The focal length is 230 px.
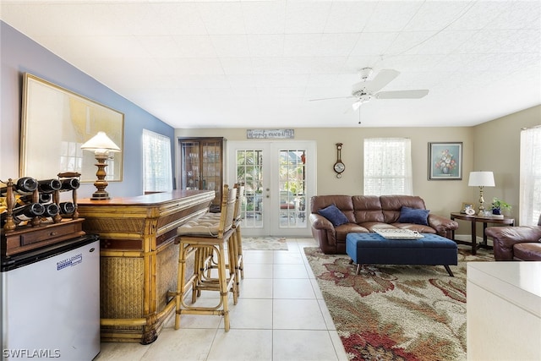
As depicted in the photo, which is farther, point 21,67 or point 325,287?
point 325,287

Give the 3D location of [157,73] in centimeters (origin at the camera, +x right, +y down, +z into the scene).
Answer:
(-121, -114, 244)

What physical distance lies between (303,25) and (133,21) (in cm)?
123

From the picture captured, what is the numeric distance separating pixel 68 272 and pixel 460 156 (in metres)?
6.43

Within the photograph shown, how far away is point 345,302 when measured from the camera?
236cm

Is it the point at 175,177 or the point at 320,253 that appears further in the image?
the point at 175,177

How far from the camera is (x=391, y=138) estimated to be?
493cm

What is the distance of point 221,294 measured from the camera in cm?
191

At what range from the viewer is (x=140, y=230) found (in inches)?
67.4

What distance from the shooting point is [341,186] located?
5031 millimetres

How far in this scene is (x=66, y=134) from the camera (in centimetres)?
214

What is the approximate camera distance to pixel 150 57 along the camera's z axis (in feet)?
6.95

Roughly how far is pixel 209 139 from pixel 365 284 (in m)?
3.76

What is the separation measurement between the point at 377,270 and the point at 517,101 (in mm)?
3162

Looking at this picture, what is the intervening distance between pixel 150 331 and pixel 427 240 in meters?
3.25

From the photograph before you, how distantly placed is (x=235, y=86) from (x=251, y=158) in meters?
2.42

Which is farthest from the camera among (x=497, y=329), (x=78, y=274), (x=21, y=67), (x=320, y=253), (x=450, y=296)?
(x=320, y=253)

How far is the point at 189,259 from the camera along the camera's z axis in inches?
103

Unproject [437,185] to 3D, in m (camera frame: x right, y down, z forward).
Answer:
(3.61, 0.11, 4.93)

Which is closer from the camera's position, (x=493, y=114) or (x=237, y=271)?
(x=237, y=271)

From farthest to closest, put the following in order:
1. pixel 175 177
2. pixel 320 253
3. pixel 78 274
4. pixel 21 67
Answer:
1. pixel 175 177
2. pixel 320 253
3. pixel 21 67
4. pixel 78 274

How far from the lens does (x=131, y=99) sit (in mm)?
3176

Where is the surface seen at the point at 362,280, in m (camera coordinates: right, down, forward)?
(1.15, 1.25, 2.86)
